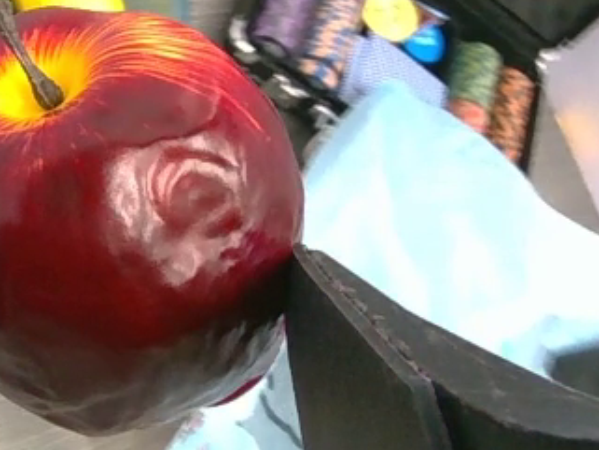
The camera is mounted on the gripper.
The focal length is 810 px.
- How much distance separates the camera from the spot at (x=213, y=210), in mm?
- Maybe 124 millimeters.
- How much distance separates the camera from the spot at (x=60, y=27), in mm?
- Maybe 135 millimeters.
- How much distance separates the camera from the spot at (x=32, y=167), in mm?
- Maybe 115 millimeters.
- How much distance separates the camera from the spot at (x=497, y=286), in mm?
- Maybe 392 millimeters.
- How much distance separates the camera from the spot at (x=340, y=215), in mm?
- Maybe 412 millimeters.
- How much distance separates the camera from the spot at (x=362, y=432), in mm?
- Maybe 106 millimeters.
